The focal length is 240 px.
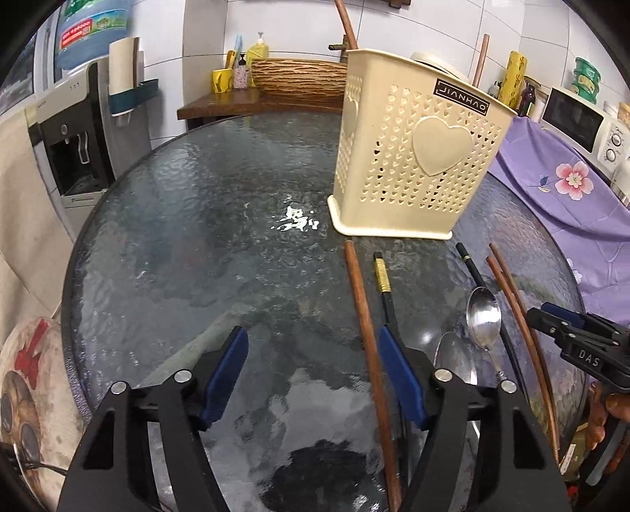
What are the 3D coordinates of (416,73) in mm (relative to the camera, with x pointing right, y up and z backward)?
(64, 121, -106)

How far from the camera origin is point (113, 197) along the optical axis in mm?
228

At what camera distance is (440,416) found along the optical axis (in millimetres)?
53

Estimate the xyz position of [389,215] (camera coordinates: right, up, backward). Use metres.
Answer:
(0.066, 0.044, -0.205)

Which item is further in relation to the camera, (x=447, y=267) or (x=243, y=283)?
(x=447, y=267)

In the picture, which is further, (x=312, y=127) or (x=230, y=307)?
(x=312, y=127)

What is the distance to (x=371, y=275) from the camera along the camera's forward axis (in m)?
0.188

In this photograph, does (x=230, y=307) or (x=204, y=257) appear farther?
(x=204, y=257)

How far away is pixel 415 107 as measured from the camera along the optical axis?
126mm

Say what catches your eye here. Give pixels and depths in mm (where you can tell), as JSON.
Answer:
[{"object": "black gold-banded chopstick", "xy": [384, 280], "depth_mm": 177}, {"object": "brown chopstick", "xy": [362, 315], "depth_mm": 157}, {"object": "round glass table", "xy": [197, 236]}, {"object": "woven basin", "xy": [299, 79], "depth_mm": 550}, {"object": "water dispenser", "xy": [79, 130]}, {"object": "cream perforated utensil holder", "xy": [417, 146], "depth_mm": 149}]

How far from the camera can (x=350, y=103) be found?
0.497 ft

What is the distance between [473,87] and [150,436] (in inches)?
12.00

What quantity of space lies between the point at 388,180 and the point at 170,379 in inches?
7.42

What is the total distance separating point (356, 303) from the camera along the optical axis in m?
0.167

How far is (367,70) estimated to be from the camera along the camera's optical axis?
4.35 inches

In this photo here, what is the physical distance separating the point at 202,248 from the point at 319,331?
0.386 ft

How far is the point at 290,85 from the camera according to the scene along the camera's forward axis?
572 millimetres

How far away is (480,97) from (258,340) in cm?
23.2
